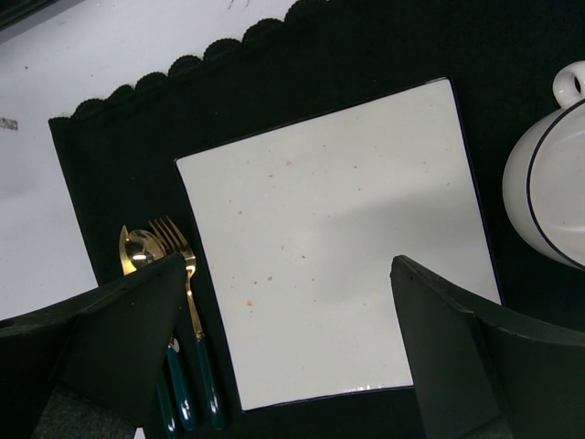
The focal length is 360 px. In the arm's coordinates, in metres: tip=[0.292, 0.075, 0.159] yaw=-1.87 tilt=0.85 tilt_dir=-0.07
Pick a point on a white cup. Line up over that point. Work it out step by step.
White cup: pixel (543, 185)
Going straight down, the gripper lands at: (337, 234)
Gap right in the image ≈ 0.137 m
Gap up in the image ≈ 0.037 m
Image right, in the arm's axes = (cos(yaw), sin(yaw)) = (cos(-1.87), sin(-1.87)) = (-0.295, -0.956)
Image up, in the arm's axes = (-sin(yaw), cos(yaw)) = (0.956, -0.295)
Move = gap right * image right + gap up * image up = 0.137 * (-0.295, -0.956) + 0.037 * (0.956, -0.295) = (-0.005, -0.142) m
Goal = tip + move = (0.292, 0.075) + (-0.005, -0.142) = (0.287, -0.067) m
Length of the move = sqrt((-0.005)^2 + (-0.142)^2) = 0.142 m
Lined up before moving (within 0.02 m)? 0.142 >= 0.02, so no
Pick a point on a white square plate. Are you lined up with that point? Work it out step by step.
White square plate: pixel (307, 206)
Going straight down, the gripper lands at: (337, 234)
Gap right in the image ≈ -0.024 m
Gap up in the image ≈ 0.022 m
Image right, in the arm's axes = (cos(yaw), sin(yaw)) = (cos(-1.87), sin(-1.87)) = (-0.295, -0.956)
Image up, in the arm's axes = (-sin(yaw), cos(yaw)) = (0.956, -0.295)
Move = gap right * image right + gap up * image up = -0.024 * (-0.295, -0.956) + 0.022 * (0.956, -0.295) = (0.028, 0.016) m
Goal = tip + move = (0.292, 0.075) + (0.028, 0.016) = (0.320, 0.091) m
Length of the move = sqrt(0.028^2 + 0.016^2) = 0.032 m
Lined up (within 0.02 m)? 0.032 >= 0.02, so no
